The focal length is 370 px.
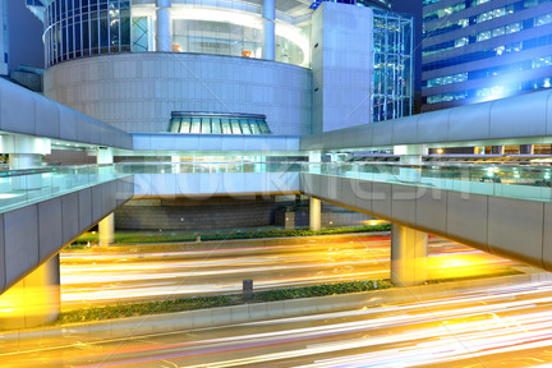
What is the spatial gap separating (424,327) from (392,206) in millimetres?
4604

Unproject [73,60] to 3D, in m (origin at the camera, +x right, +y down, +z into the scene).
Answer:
(-21.58, -13.22, 40.17)

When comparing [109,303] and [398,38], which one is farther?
[398,38]

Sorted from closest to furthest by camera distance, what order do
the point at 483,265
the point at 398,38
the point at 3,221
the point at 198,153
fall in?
the point at 3,221
the point at 483,265
the point at 198,153
the point at 398,38

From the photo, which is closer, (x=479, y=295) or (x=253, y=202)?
(x=479, y=295)

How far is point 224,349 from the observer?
12502 millimetres

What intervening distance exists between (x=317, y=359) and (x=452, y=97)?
65577 mm

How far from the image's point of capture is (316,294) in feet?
53.1

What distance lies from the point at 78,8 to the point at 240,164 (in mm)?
29168

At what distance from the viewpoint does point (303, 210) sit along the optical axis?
33.2m

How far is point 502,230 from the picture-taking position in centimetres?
951

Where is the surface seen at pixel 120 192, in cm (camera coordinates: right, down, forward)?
(-827, 43, 2019)

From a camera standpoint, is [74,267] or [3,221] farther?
[74,267]

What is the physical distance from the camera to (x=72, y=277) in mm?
19498

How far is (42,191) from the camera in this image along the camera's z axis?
9357mm

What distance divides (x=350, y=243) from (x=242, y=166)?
953 cm

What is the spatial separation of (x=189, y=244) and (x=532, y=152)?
45.4 metres

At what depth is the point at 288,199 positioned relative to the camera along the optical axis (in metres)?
36.5

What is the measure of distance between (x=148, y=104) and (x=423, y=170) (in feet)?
106

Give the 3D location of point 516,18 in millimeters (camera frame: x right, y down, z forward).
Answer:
(37099, -25461, 54662)

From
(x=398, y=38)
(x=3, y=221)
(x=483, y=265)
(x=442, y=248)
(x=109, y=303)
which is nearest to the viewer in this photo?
(x=3, y=221)

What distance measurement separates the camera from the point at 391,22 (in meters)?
48.1

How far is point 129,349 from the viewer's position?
41.9ft
